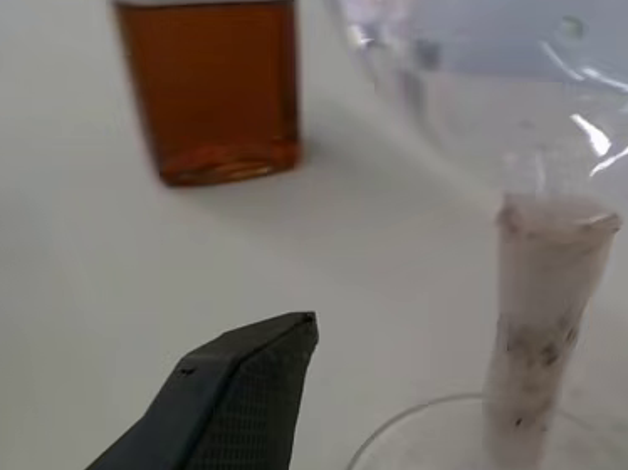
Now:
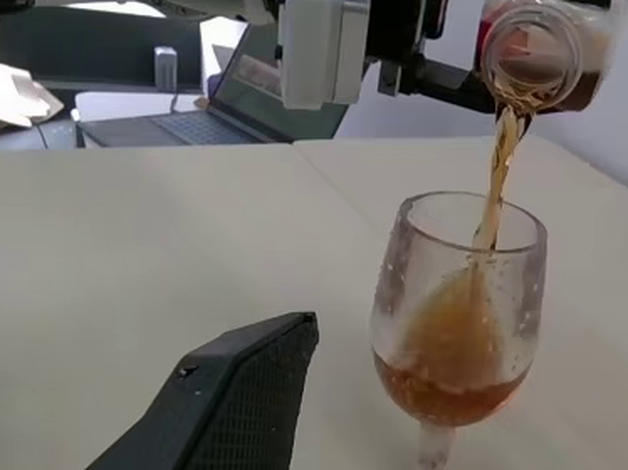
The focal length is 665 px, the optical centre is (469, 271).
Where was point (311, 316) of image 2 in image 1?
on the gripper
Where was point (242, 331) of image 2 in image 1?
on the gripper
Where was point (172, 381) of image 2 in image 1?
on the gripper
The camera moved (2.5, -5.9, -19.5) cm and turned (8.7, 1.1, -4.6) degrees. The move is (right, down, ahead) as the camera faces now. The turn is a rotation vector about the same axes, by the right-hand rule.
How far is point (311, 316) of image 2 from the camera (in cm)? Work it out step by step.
In image 1: it moves with the camera, so can't triangulate
Depth: about 10.1 cm
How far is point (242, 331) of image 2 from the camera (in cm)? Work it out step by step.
In image 1: it moves with the camera, so can't triangulate
Depth: about 8.8 cm
